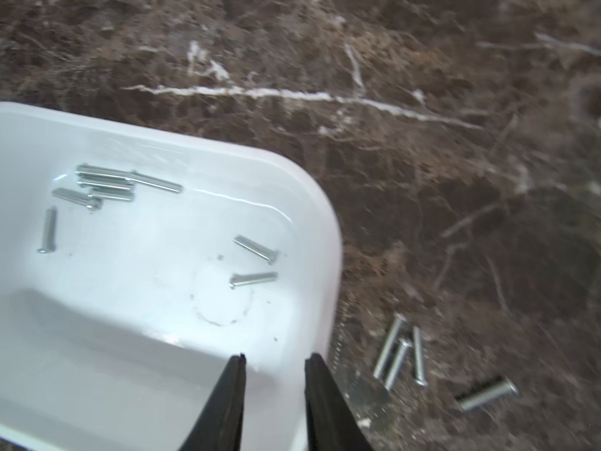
Input: Give the straight-line distance between the screw at (49, 226) and the tool tip. No need to be exact. Say it as you would aloud.
Output: twenty-two centimetres
